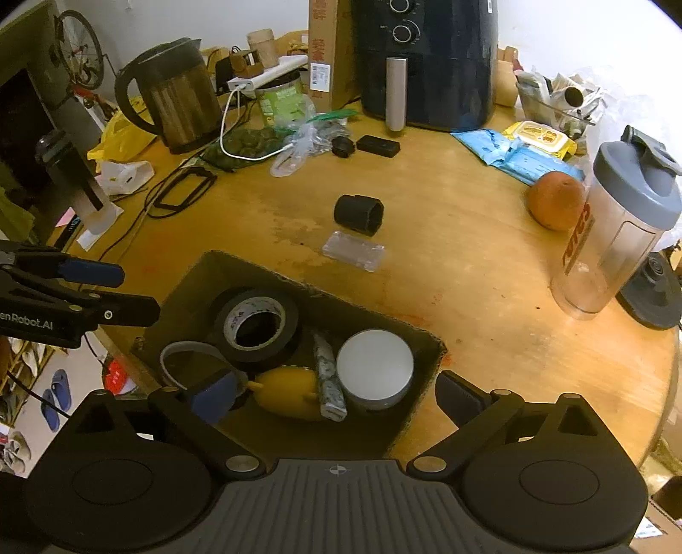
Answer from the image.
The 3D distance between the spot at pixel 117,347 and the spot at pixel 553,264 comes to 553 millimeters.
The range from the camera to the spot at pixel 457,54 is 375 millimeters.
The distance from the camera to the spot at pixel 328,450 is 241 millimeters.
The range from the camera to the spot at pixel 566,322 is 275 millimeters.
The spot at pixel 553,264 lies at roughly 319 millimeters from the camera.
In camera coordinates, the spot at pixel 362,110 has a depth of 605 millimeters.
The distance from the camera to the spot at pixel 117,347 comes out to 335 millimeters.
The spot at pixel 492,200 lies at roughly 391 millimeters from the camera.
